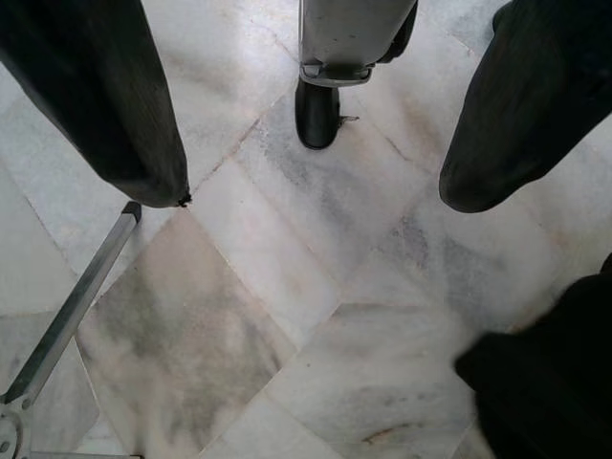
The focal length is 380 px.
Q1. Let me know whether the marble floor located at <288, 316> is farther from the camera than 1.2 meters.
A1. no

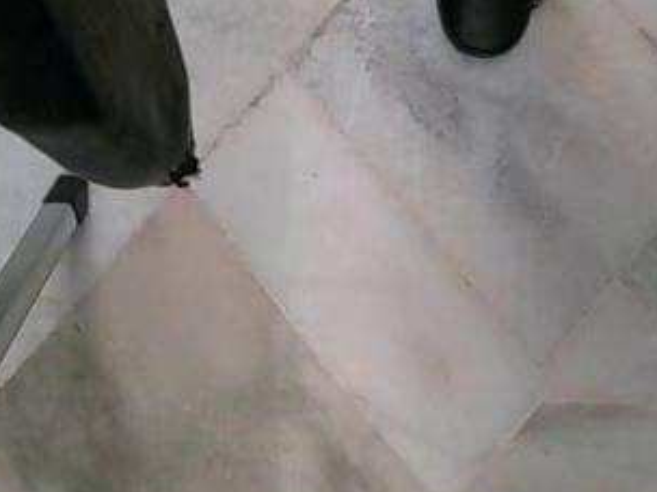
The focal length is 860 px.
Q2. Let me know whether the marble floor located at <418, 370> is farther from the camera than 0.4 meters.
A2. yes

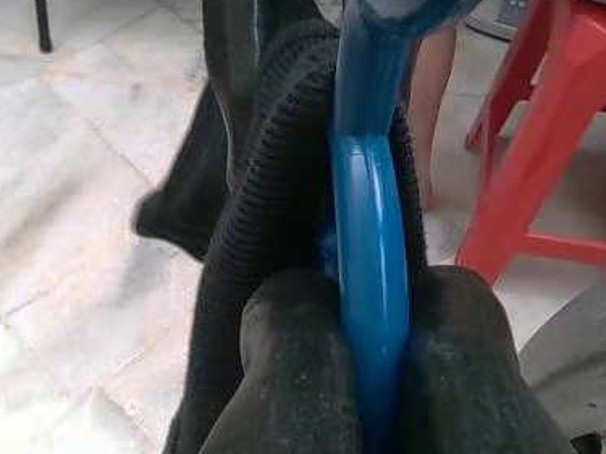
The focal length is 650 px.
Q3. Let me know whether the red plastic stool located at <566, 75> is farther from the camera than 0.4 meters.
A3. yes

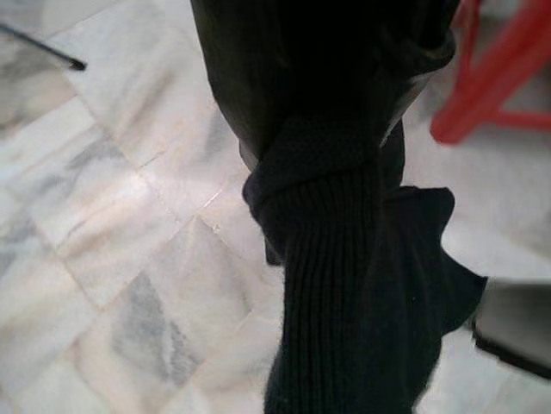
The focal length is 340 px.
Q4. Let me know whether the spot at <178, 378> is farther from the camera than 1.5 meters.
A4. no

